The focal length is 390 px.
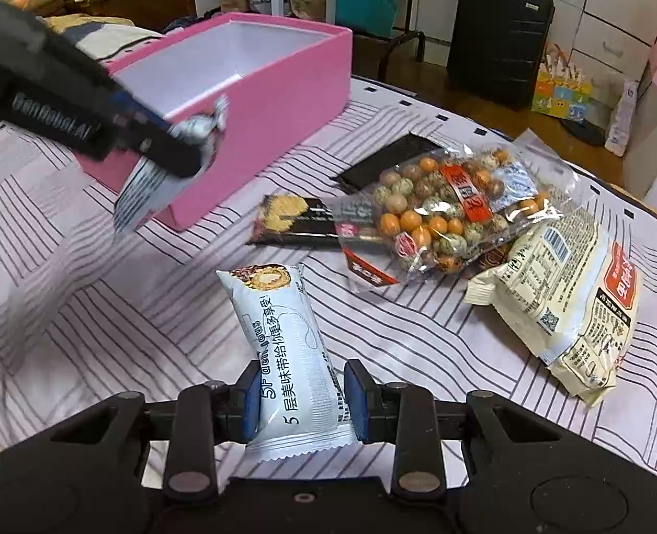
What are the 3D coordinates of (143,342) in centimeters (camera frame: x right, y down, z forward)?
(-13.8, 5.6, 26.5)

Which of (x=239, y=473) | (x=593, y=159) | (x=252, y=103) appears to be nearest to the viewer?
(x=239, y=473)

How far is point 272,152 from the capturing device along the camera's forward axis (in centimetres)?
38.7

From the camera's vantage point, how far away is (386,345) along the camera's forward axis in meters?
0.27

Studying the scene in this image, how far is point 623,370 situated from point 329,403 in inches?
11.12

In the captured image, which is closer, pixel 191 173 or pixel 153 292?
pixel 191 173

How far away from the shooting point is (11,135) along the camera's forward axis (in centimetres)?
47.2

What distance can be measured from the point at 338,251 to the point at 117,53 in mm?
739

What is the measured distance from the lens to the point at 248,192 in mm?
370

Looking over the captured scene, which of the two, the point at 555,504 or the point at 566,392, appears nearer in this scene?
the point at 555,504

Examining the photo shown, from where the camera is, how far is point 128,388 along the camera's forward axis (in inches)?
9.51

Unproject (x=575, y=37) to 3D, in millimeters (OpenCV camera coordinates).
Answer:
(1049, -974, 1191)

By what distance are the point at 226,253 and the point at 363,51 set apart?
1.40 metres

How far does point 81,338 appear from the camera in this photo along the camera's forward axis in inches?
10.34

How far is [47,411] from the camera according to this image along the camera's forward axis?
8.78 inches

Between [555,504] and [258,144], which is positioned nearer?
[555,504]

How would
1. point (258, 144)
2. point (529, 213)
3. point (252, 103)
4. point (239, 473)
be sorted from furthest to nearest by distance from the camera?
point (258, 144), point (252, 103), point (529, 213), point (239, 473)

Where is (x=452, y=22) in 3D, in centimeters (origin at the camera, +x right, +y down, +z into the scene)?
(55.5, -106.9, 140.8)

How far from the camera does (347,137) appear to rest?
436 millimetres

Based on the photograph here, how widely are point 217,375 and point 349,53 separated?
0.38 m

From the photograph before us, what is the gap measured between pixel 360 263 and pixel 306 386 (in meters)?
0.16

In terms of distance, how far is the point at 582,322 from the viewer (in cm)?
23.5

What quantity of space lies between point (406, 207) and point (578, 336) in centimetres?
16.3
